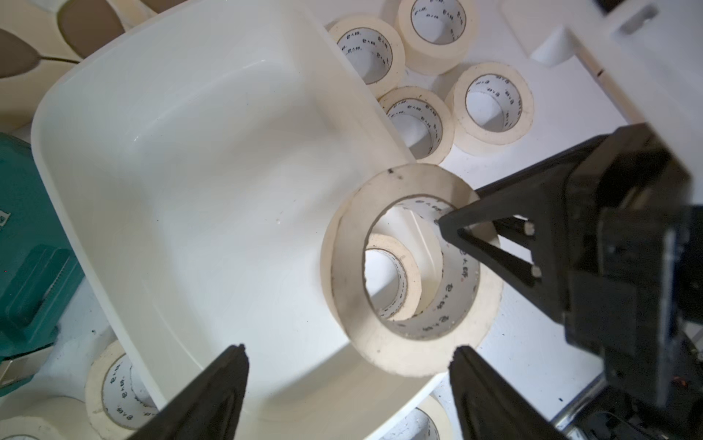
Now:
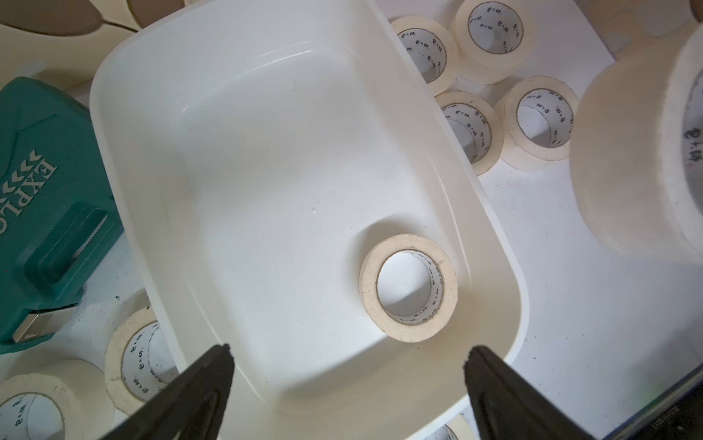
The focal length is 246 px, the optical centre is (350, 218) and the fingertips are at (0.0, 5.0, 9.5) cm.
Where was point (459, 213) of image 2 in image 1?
[414, 208]
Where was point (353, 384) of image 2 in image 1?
[331, 383]
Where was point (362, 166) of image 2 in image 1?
[319, 172]
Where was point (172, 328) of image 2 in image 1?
[141, 358]
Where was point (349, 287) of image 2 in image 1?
[318, 291]
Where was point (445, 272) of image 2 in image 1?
[408, 266]
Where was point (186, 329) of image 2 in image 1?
[156, 356]
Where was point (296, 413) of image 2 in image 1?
[279, 417]
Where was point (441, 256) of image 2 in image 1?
[402, 251]
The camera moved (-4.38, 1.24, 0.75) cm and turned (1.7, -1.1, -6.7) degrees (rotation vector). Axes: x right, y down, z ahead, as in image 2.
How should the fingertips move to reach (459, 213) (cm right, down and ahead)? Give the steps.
In image 1: (414, 208)
Lens distortion: small
Corrected for the turn = (414, 208) rotated by (-1.7, 1.1, 6.7) degrees = (419, 223)
Shift in x = 419 - 459 = -40 px
Pixels from centre = 419 - 350 = 69 px
Depth = (focal length · move right - pixels from centre · move ahead) / shift = (246 · (-4.38) - 69 · 0.75) / (-40) = (-1077.48 - 51.75) / (-40) = -1129.23 / (-40) = 28.2 cm
Right of the camera = (x - centre x) · depth / focal length = (459 - 350) · 28.2 / 246 = 12.5 cm
Down from the camera = (y - centre y) · depth / focal length = (213 - 218) · 28.2 / 246 = -0.6 cm
From the fingertips = (right, down, depth) - fingertips = (12.5, -0.6, 28.2) - (0.0, 5.0, 9.5) = (12.5, -5.6, 18.7) cm
If I closed now, would that point be between the fingertips? no
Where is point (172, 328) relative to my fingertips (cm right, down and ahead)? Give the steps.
In image 1: (141, 358)
Lens distortion: small
Corrected for the turn = (141, 358) rotated by (-1.7, 1.1, 6.7) degrees = (131, 340)
Shift in x = 131 - 172 = -41 px
Pixels from centre = 131 - 350 = -219 px
Depth = (focal length · move right - pixels from centre · move ahead) / shift = (246 · (-4.38) - (-219) · 0.75) / (-41) = (-1077.48 - (-164.25)) / (-41) = -913.23 / (-41) = 22.3 cm
Right of the camera ≈ -16.2 cm
Down from the camera ≈ 9.3 cm
From the fingertips = (right, down, depth) - fingertips = (-16.2, 9.3, 22.3) - (0.0, 5.0, 9.5) = (-16.2, 4.3, 12.8) cm
If I closed now, would that point be between the fingertips? no
